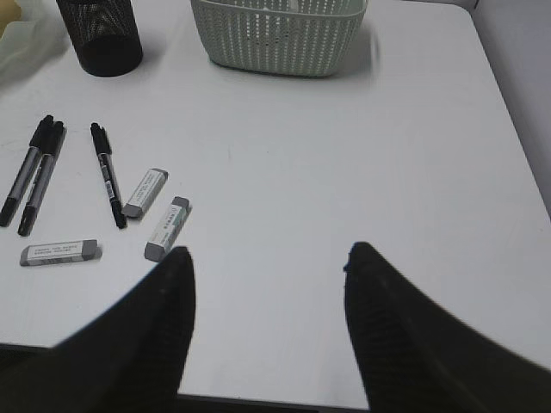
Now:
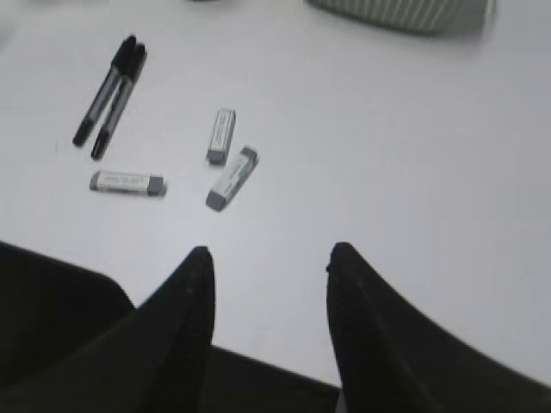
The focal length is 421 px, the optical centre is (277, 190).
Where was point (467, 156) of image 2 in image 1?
[379, 171]
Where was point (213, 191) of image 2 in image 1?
[150, 242]
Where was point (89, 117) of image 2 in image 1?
[12, 196]
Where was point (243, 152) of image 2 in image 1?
[175, 201]
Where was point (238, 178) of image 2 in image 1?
[173, 226]
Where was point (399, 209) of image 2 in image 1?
[330, 227]
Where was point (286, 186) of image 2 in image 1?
[221, 226]
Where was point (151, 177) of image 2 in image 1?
[85, 241]
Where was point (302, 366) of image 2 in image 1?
[265, 394]
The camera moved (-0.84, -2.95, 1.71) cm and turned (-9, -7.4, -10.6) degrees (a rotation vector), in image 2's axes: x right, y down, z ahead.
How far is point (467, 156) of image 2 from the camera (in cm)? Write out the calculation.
Match in image 1: (379, 171)
Lens distortion: small
Corrected for the turn = (379, 171) rotated by (9, 7.4, 10.6) degrees = (449, 127)
Disparity in y = 127 − 156 = -29 px
Pixels from centre = 127 − 190 = -63 px
Depth = (focal length × move down − pixels from centre × move ahead) / disparity = (421 × (-2.95) − (-63) × 1.71) / (-29) = (-1241.95 − (-107.73)) / (-29) = -1134.22 / (-29) = 39.1 cm
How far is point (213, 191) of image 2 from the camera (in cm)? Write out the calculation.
Match in image 1: (150, 242)
Lens distortion: small
Corrected for the turn = (150, 242) rotated by (9, 7.4, 10.6) degrees = (206, 157)
Disparity in y = 157 − 191 = -34 px
Pixels from centre = 157 − 190 = -33 px
Depth = (focal length × move down − pixels from centre × move ahead) / disparity = (421 × (-2.95) − (-33) × 1.71) / (-34) = (-1241.95 − (-56.43)) / (-34) = -1185.52 / (-34) = 34.9 cm
